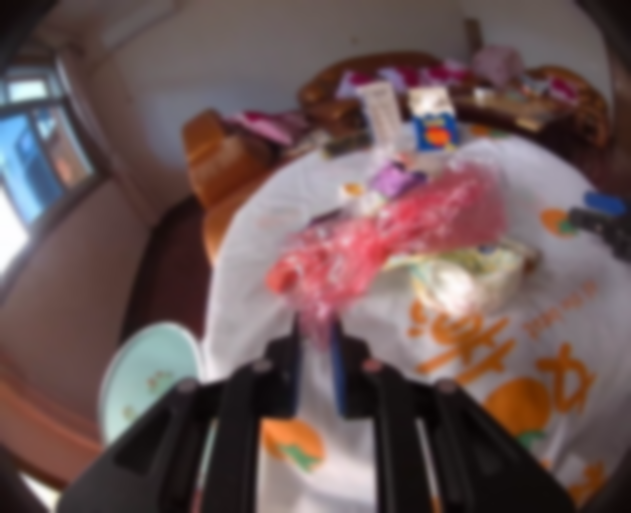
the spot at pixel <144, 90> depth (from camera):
1.56 meters
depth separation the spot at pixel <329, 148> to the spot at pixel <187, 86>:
1.34 meters
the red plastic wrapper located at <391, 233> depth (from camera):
0.10 meters
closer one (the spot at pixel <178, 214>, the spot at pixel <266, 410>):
the spot at pixel <266, 410>
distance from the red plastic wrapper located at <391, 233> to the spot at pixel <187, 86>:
2.78 meters
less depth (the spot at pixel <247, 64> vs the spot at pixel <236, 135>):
the spot at pixel <236, 135>
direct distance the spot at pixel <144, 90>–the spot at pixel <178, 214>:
1.50 meters
